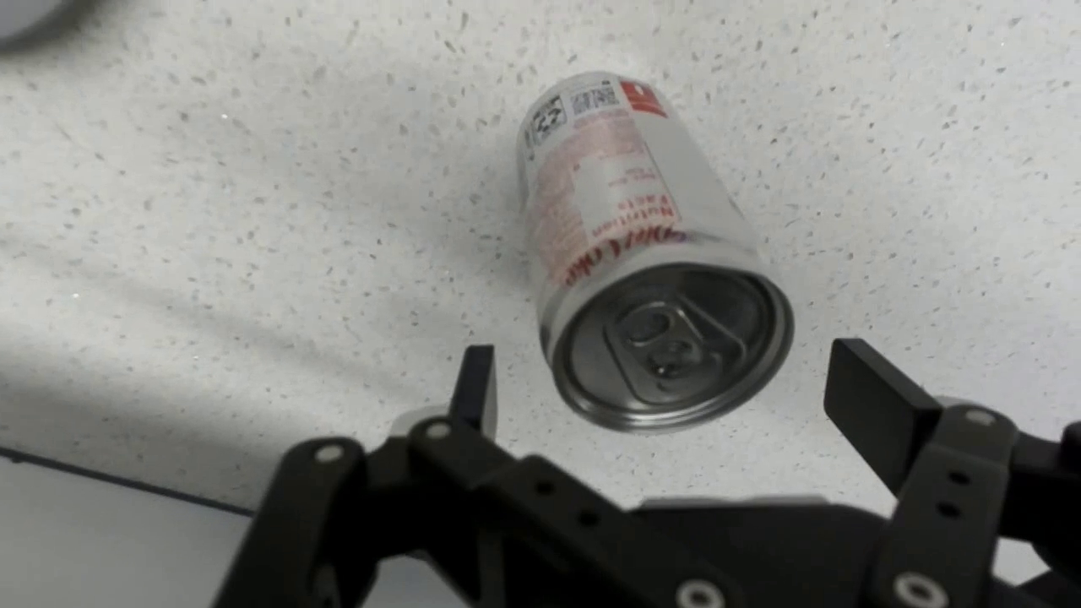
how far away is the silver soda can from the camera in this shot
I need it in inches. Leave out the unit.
5.0
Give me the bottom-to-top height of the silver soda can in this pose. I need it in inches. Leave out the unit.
4.1
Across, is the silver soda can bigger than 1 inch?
yes
